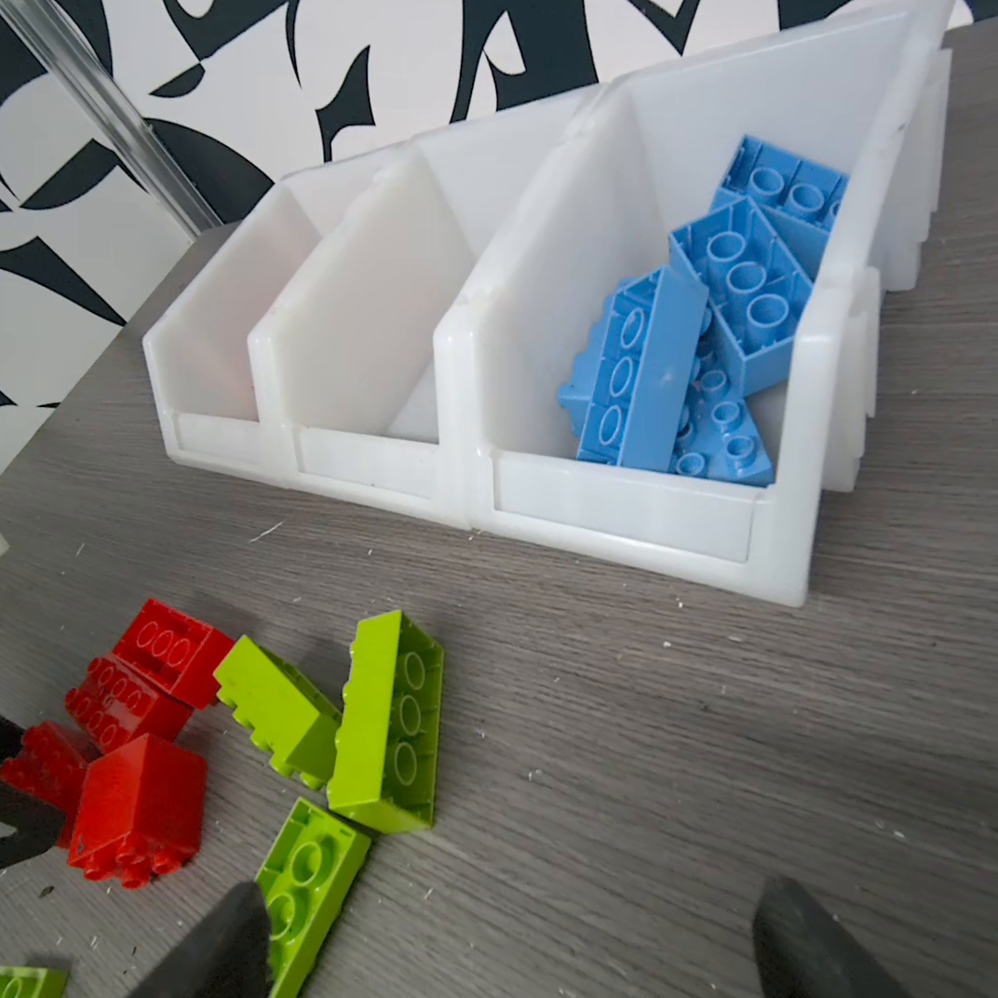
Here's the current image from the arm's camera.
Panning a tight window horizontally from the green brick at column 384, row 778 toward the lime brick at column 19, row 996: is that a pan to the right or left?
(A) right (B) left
(B) left
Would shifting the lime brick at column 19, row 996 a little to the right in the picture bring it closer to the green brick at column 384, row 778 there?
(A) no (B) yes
(B) yes
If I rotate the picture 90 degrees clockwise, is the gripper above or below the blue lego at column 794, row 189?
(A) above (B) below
(A) above
